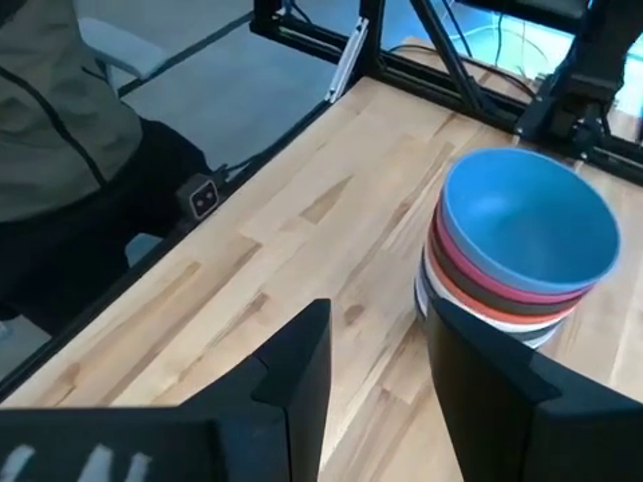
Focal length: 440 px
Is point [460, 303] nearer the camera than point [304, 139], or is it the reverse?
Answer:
Point [460, 303].
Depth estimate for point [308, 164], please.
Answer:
27.2 inches.
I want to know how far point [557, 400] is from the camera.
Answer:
2.2 inches.
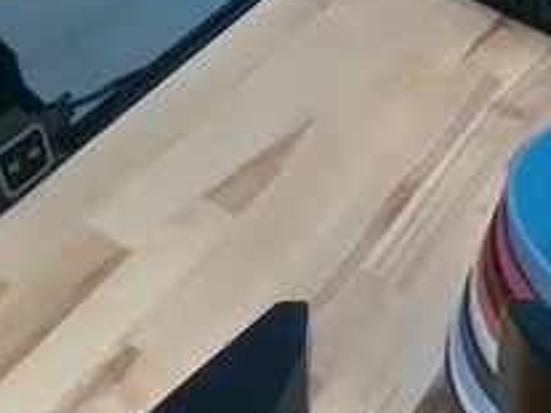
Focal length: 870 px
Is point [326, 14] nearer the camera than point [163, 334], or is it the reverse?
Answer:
Point [163, 334].
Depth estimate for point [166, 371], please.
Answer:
22.3 inches.
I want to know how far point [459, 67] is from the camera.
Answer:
30.3 inches.
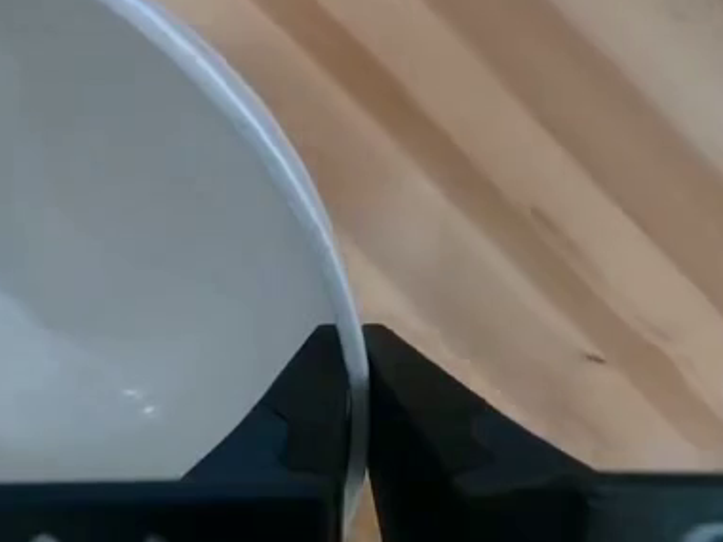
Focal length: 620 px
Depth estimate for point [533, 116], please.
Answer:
9.8 inches.
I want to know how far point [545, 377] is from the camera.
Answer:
11.1 inches.
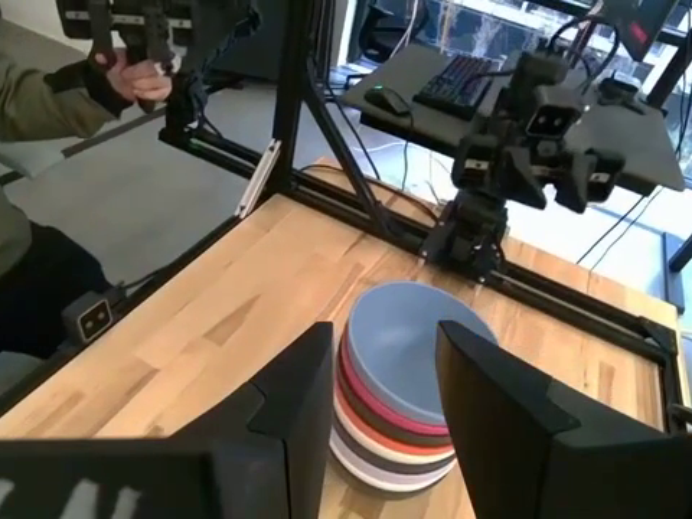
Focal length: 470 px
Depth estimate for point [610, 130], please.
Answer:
45.1 inches.
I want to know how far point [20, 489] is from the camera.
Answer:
1.4 inches.
